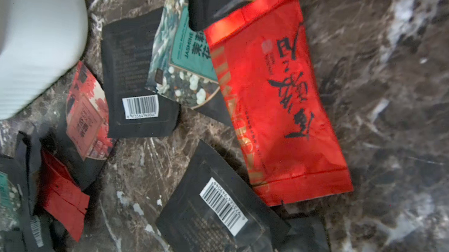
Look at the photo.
To pick up the red tea bag at pixel <291, 149>, how wide is it across?
Answer: 4.8 cm.
So how far away from us is the red tea bag at pixel <291, 149> in this picture?
Answer: 10.7 cm.
